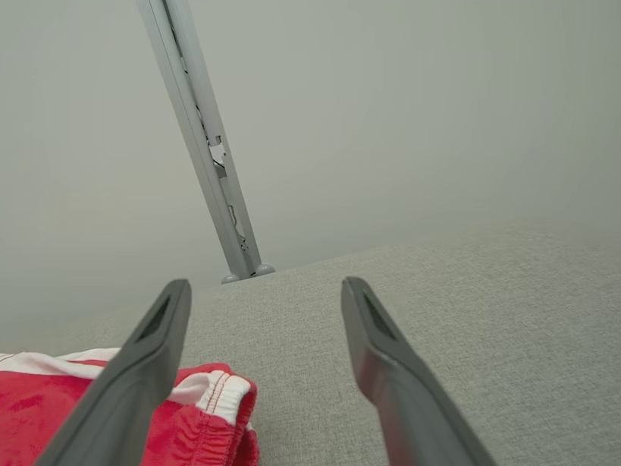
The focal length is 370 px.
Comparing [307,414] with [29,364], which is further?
[29,364]

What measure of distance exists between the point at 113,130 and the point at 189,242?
23.6cm

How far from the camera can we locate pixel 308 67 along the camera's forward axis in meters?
0.624

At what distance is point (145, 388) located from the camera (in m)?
0.070

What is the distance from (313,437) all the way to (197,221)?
1.760ft

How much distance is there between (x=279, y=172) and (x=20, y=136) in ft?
1.481

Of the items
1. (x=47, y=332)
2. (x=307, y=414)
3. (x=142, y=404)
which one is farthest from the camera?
(x=47, y=332)

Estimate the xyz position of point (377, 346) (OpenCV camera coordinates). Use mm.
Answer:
(14, 25, 82)

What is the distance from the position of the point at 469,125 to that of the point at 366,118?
7.06 inches

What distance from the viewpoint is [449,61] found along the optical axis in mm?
649

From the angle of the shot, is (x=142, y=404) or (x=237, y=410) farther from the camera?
(x=237, y=410)

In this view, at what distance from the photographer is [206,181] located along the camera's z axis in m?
0.664

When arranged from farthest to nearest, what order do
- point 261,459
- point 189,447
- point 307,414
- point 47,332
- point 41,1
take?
point 41,1 > point 47,332 > point 307,414 > point 261,459 > point 189,447

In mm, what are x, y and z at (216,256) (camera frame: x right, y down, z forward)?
(-185, 47, 716)

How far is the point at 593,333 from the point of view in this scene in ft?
0.870

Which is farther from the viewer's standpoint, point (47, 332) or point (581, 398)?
point (47, 332)

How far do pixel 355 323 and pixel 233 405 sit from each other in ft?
0.385

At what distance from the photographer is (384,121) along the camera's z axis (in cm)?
67.0

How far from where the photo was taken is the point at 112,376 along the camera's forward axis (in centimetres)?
6.7

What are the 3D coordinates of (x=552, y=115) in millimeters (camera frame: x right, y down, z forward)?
(412, -200, 703)

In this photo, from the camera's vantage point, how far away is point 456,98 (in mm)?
672

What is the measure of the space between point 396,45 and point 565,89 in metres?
0.302

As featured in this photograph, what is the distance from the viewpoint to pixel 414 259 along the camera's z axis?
15.84 inches
